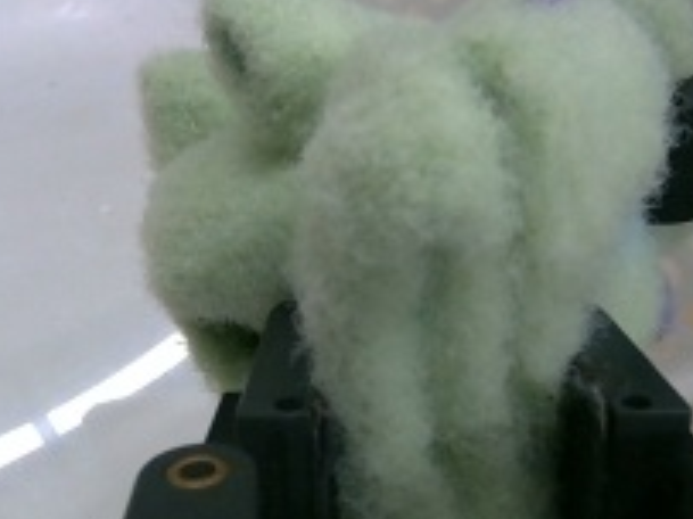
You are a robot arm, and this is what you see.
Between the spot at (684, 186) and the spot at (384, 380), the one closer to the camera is the spot at (384, 380).
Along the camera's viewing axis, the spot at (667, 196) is 119 mm out.
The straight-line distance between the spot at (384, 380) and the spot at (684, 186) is 74 mm.
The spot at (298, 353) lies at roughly 81 mm from the camera.
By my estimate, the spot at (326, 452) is 75 mm from the camera.
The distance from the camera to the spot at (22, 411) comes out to 193 mm.
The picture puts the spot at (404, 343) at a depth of 75 mm.
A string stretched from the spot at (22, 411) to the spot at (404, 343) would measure 151 mm.
